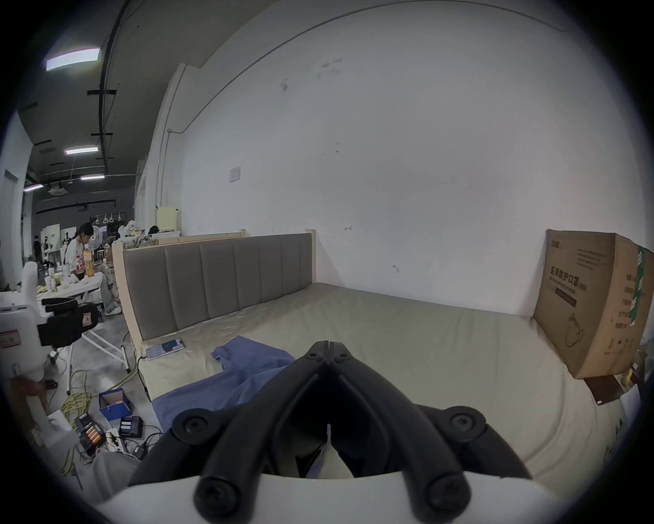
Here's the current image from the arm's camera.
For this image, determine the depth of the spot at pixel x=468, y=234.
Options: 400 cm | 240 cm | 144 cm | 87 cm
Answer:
87 cm
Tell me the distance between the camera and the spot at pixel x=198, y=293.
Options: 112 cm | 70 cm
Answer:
70 cm
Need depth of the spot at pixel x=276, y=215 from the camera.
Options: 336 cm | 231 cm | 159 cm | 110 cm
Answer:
159 cm
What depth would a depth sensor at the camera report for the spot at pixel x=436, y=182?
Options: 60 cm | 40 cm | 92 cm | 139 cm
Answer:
92 cm
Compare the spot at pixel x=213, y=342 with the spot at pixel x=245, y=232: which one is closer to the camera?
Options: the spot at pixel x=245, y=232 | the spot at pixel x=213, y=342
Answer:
the spot at pixel x=213, y=342
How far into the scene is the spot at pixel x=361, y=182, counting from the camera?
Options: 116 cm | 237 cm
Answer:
116 cm
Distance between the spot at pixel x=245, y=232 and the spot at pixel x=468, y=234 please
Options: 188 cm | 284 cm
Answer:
188 cm
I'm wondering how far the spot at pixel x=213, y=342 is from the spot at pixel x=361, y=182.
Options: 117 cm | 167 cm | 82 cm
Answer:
117 cm
